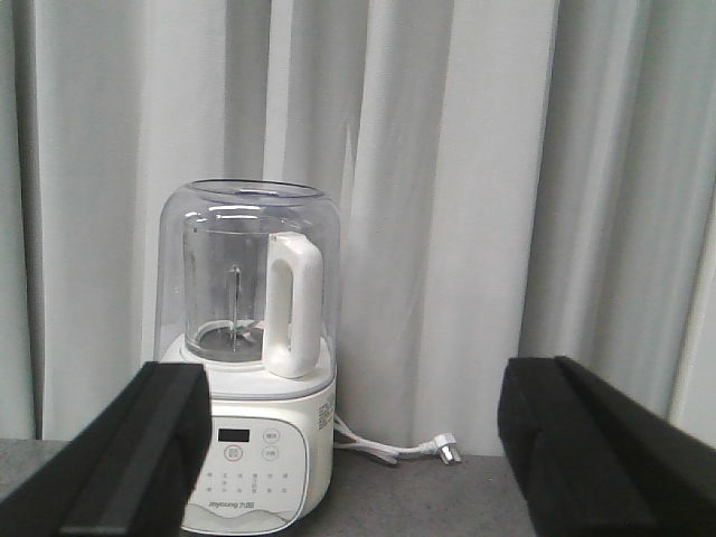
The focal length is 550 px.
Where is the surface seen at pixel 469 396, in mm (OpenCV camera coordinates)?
(152, 202, 767)

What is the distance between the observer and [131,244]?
0.72 metres

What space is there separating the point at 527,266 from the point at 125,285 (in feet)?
1.73

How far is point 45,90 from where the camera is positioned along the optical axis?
25.21 inches

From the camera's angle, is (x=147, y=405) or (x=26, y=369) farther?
(x=26, y=369)

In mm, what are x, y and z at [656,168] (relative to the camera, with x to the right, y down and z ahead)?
(392, -107, 740)

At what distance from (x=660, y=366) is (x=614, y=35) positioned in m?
0.45

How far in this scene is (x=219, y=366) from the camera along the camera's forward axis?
587 millimetres

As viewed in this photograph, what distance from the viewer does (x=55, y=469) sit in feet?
0.25

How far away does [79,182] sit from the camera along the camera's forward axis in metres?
0.68

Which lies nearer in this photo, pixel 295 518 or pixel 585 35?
pixel 295 518

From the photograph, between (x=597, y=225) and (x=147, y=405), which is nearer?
(x=147, y=405)

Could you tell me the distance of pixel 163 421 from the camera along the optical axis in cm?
8.9

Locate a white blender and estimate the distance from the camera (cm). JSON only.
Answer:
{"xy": [253, 369], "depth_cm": 58.9}

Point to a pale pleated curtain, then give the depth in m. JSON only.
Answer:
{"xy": [469, 167], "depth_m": 0.723}

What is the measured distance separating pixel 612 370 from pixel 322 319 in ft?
1.53

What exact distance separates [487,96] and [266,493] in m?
0.53

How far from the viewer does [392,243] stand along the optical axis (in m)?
0.72

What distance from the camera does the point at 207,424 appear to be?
4.20 inches
